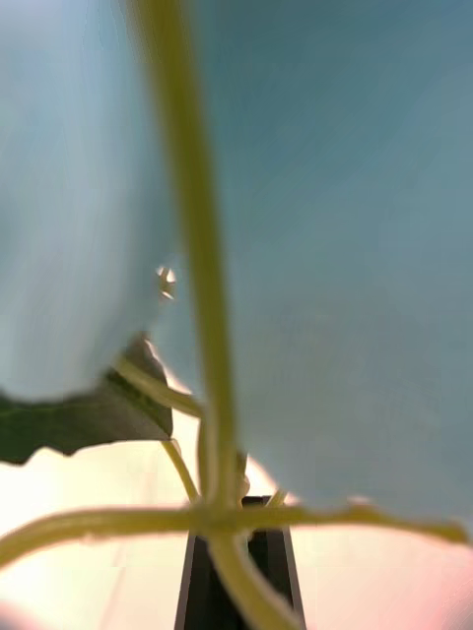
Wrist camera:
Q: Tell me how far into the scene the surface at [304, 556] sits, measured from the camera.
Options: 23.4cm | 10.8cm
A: 23.4cm
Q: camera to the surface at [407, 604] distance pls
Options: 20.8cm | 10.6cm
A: 20.8cm
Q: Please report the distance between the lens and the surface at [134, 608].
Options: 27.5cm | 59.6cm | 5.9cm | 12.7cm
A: 27.5cm
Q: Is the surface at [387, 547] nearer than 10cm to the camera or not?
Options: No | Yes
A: No
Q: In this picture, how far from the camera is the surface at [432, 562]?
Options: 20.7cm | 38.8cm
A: 20.7cm
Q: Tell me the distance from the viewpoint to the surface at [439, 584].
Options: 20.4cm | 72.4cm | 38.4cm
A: 20.4cm
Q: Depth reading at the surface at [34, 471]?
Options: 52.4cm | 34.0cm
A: 34.0cm
